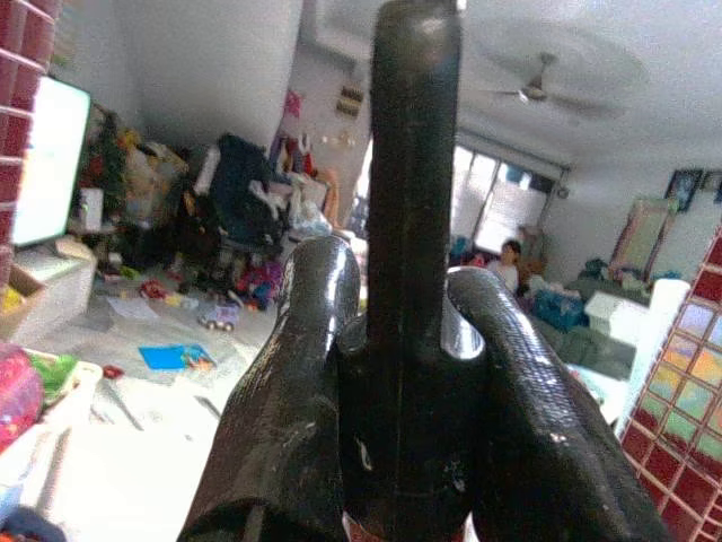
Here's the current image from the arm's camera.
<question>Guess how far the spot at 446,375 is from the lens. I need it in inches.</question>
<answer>2.4</answer>
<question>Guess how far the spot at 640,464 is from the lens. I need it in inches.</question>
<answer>24.7</answer>
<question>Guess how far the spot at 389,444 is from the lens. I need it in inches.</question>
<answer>2.5</answer>
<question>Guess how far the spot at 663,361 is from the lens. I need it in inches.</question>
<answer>24.9</answer>
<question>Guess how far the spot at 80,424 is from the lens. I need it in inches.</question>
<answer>41.4</answer>
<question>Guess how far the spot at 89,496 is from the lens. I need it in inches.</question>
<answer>46.0</answer>
